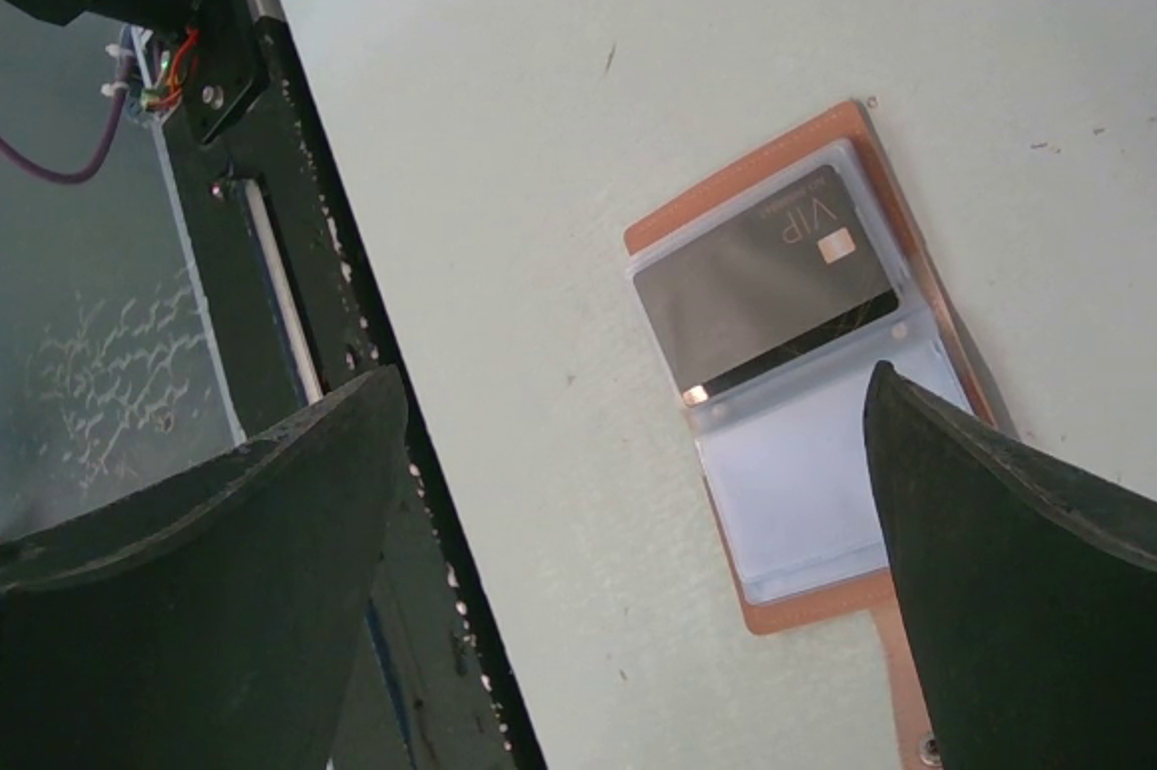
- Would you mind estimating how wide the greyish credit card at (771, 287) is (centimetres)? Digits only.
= 5.3
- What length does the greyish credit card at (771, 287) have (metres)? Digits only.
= 0.083
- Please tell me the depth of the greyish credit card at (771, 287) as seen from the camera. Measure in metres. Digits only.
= 0.294
